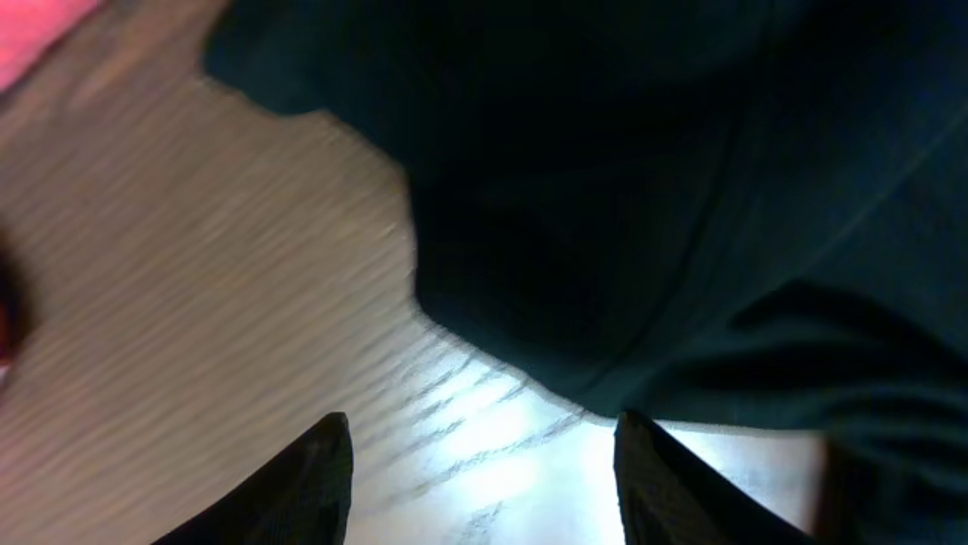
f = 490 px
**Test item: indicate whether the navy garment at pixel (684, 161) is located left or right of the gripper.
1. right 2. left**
1.

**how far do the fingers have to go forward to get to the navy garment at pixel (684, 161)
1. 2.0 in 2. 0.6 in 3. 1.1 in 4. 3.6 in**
1.

